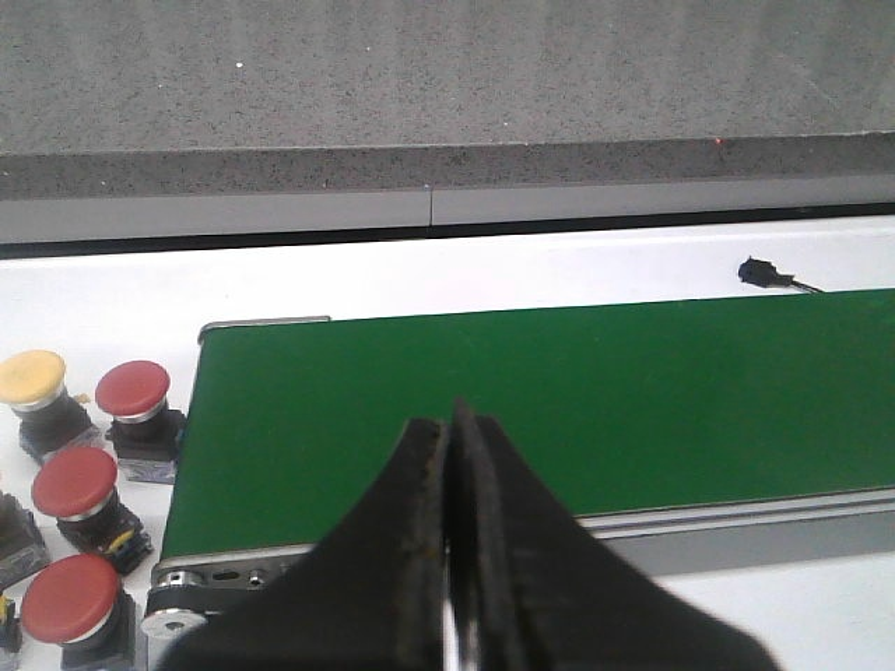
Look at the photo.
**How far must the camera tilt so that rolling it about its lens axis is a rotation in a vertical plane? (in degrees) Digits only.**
46

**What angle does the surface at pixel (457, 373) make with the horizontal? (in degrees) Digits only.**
1

